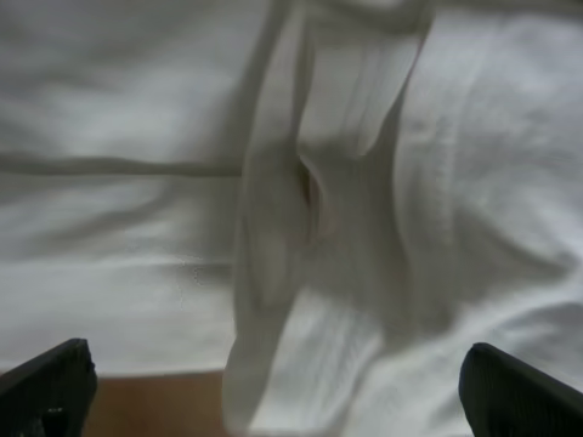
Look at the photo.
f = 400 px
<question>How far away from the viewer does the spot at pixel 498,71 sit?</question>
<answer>12.9 centimeters</answer>
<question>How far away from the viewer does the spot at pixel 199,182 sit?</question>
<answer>13.4 centimeters</answer>
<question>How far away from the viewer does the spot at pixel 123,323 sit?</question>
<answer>15.4 centimeters</answer>
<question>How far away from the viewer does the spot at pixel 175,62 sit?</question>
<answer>11.8 centimeters</answer>
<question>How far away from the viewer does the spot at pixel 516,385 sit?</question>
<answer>7.6 centimeters</answer>
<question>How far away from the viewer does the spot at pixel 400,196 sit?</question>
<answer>14.2 centimeters</answer>
